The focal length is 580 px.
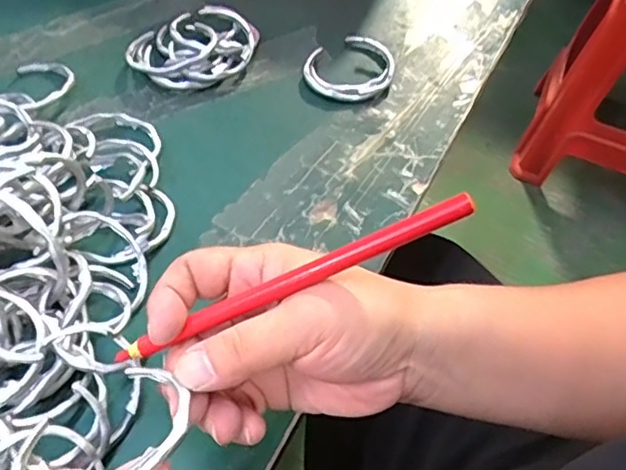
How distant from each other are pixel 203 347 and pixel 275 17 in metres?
0.33

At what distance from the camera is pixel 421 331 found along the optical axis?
244mm

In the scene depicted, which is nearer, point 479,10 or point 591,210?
point 479,10

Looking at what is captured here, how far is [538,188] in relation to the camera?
51.35 inches

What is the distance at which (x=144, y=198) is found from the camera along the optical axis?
364 millimetres

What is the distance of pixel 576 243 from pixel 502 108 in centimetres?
43.4

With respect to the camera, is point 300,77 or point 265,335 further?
point 300,77

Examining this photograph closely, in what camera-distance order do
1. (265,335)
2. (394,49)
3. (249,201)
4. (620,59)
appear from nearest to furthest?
(265,335) < (249,201) < (394,49) < (620,59)

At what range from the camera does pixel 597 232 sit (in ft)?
4.17

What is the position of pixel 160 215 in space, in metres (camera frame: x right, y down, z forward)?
(-0.095, -0.012, 0.364)

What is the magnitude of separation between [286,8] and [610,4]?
81.6 centimetres

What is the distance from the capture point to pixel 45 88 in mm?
422

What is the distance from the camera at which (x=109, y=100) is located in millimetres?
419

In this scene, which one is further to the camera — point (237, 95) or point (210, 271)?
point (237, 95)

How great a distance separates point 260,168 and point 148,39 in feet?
0.48

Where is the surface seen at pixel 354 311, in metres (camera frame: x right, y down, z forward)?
(0.016, 0.030, 0.230)

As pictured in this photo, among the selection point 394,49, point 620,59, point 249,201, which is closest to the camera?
point 249,201

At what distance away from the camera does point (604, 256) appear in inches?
48.15

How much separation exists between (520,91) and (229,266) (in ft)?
4.47

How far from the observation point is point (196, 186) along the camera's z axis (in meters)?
0.38

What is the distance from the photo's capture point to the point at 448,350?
25.1cm

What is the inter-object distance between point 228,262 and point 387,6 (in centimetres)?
33.2

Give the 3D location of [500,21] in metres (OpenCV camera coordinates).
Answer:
(0.155, -0.176, 0.482)
